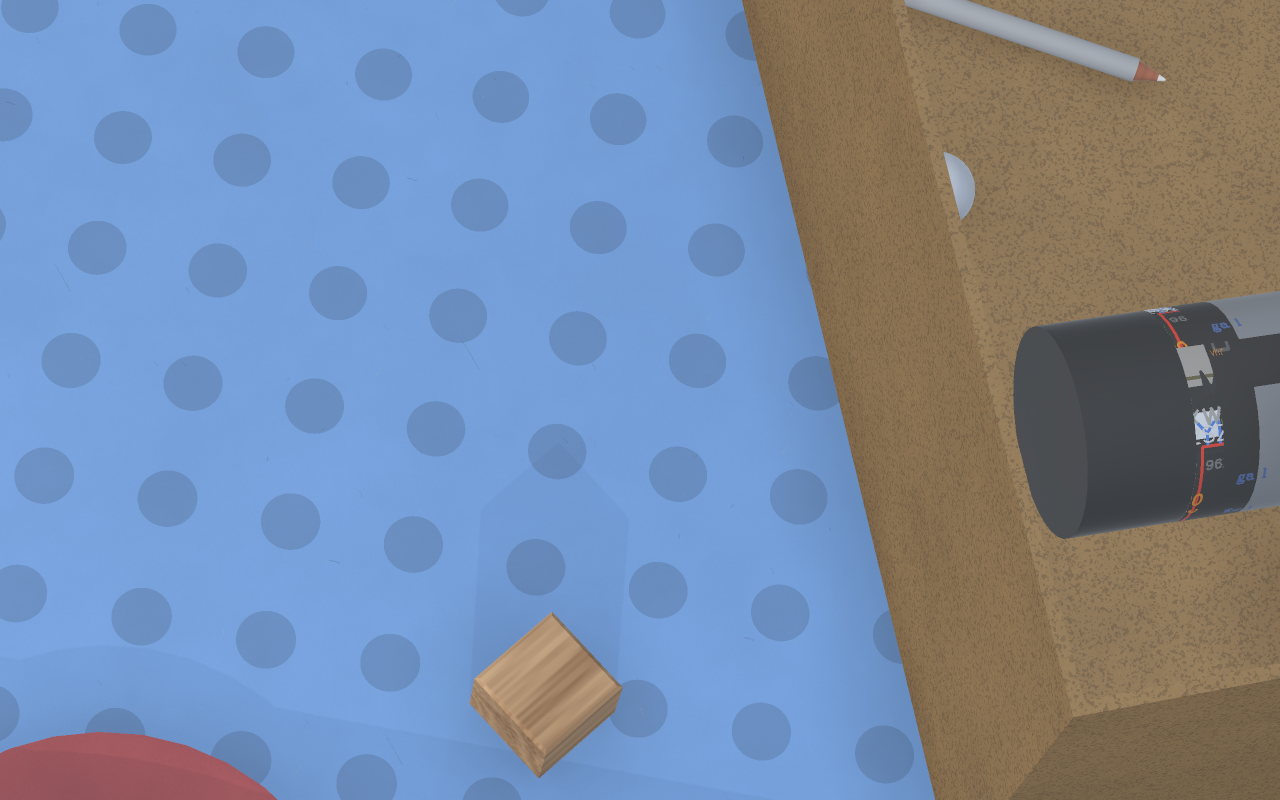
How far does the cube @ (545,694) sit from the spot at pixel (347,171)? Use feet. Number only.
0.8
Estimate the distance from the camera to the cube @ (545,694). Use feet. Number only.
4.4
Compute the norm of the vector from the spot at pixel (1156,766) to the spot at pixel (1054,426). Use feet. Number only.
0.4
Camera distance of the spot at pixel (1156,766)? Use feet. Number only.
4.2
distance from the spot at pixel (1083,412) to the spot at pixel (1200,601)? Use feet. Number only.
0.5
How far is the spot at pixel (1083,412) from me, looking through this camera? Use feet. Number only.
4.3
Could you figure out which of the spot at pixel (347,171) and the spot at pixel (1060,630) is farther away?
spot at pixel (347,171)
